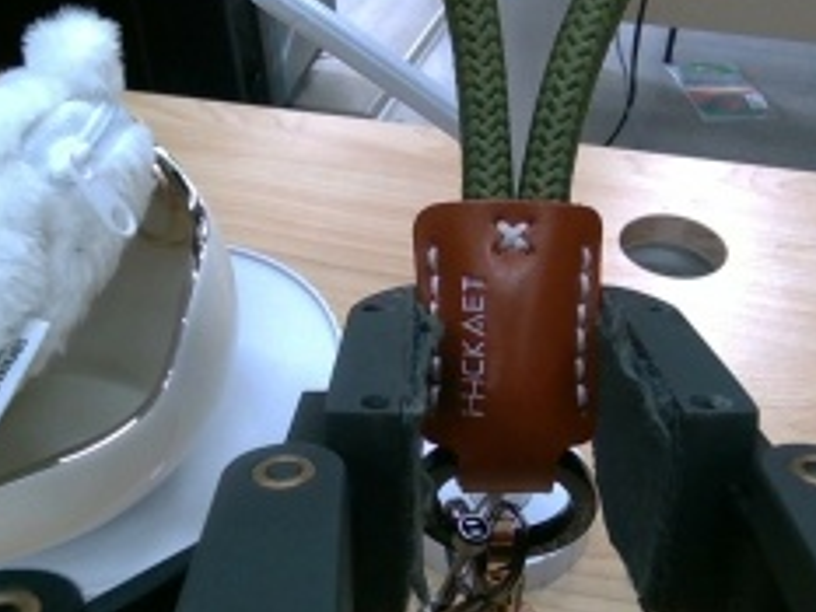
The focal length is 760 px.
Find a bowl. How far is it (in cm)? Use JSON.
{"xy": [85, 445], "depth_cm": 18.1}
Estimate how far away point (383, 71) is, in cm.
15.0
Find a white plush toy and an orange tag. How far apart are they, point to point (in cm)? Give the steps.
White plush toy: at (12, 211), depth ≈ 15.4 cm
Orange tag: at (506, 250), depth ≈ 9.1 cm
Offset across the image ≈ 9.6 cm
Depth offset = 15.4 - 9.1 = 6.3 cm
Straight-line distance = √(offset across the image² + depth offset²) = √(9.6² + 6.3²) = 11.5 cm
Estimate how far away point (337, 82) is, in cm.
181.2
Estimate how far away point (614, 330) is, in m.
0.093
